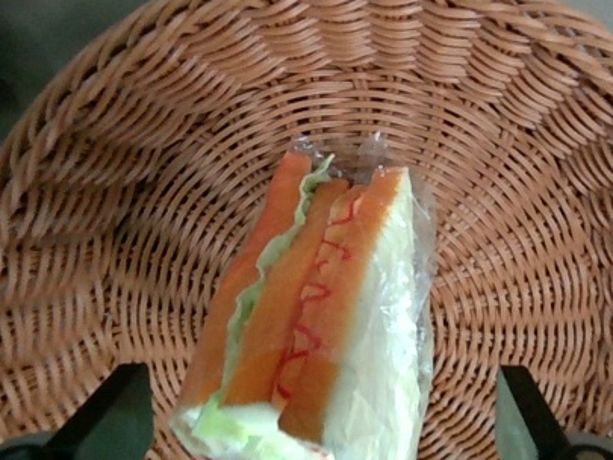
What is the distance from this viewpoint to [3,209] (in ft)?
0.705

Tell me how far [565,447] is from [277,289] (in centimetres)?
8.6

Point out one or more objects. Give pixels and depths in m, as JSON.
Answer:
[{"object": "sandwich", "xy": [315, 324], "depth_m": 0.156}]

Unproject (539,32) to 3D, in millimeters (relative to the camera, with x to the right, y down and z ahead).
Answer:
(78, -66, 185)

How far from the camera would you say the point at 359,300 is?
0.536 ft

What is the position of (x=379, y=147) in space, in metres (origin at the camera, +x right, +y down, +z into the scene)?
(0.030, -0.034, 0.236)

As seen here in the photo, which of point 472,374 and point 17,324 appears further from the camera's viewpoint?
point 472,374

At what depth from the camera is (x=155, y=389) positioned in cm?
27.2

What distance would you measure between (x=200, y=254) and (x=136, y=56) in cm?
8.9

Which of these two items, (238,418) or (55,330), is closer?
(238,418)

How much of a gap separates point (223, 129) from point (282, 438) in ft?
0.465

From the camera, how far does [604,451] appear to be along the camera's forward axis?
105 millimetres

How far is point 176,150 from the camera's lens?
0.823ft

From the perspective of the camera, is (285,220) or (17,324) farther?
(17,324)

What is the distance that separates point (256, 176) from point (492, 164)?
98 millimetres

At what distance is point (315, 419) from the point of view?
0.139 m

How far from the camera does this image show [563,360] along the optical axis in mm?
252

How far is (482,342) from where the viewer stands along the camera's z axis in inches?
9.96
